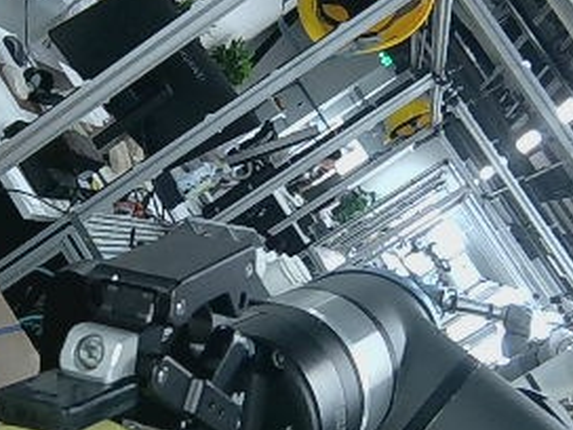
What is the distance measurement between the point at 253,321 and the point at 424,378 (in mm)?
135

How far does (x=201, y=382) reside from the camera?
0.886 ft

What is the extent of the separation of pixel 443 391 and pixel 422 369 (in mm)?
13

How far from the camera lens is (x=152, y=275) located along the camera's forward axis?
0.854 ft

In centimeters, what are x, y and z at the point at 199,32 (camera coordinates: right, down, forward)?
(-12.8, -26.5, 143.5)

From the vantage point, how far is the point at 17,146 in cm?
147.5

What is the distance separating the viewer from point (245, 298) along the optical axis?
307 mm

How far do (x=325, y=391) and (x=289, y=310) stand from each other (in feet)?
0.117

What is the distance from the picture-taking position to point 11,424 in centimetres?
21.0

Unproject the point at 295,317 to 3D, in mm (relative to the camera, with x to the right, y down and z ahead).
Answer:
(3, 36, 345)

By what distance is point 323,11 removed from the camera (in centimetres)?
212.8

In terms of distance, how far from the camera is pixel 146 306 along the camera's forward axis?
10.06 inches

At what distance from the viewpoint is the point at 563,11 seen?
1375 mm

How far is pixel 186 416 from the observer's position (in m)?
0.270

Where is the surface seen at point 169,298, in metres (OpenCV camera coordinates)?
(-0.031, 0.022, 0.253)
